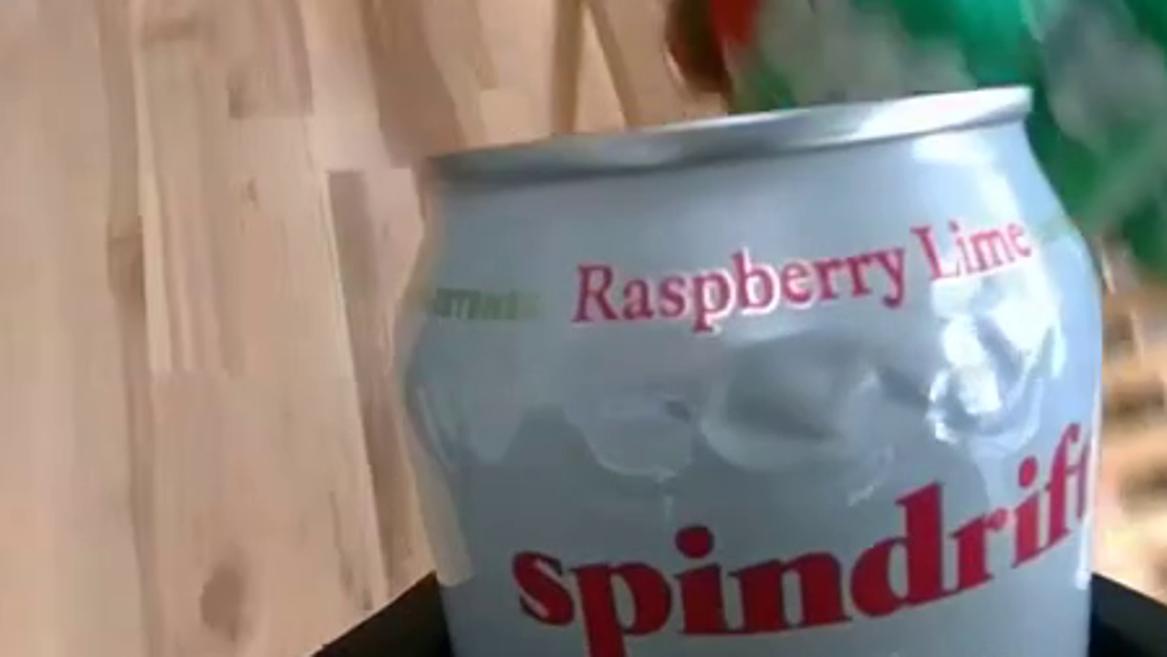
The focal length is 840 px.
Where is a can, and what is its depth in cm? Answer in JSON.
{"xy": [752, 320], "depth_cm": 5.8}
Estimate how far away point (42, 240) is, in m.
0.402
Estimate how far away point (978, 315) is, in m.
0.061
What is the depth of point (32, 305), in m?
0.388
